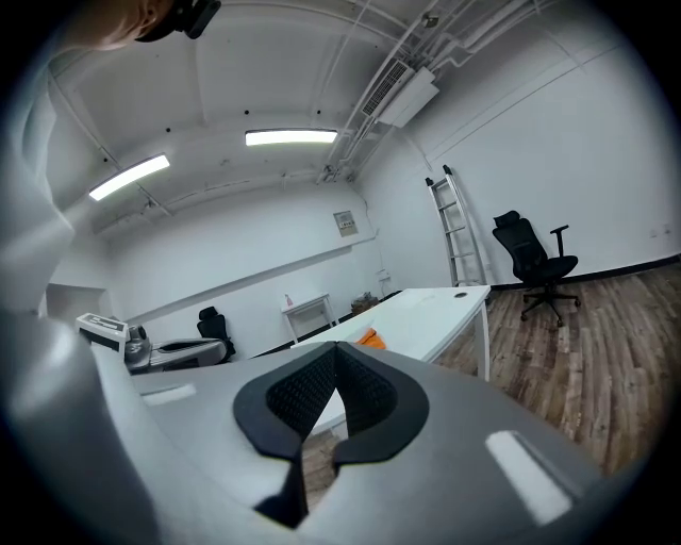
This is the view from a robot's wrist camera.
Judging from the image, how far is the spot at (266,248) from the spot seen at (369,339)?

2.4 m

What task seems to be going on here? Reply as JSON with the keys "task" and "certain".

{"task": "possibly reaching toward an orange item on a white table", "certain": false}

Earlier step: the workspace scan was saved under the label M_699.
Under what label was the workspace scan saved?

The workspace scan was saved under the label M_699.

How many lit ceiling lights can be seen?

Two lights

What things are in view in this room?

In view are a gripper, a white table with something orange on it, black office chairs, a ladder, a small white table by the wall, ceiling lights and an air-conditioning unit.

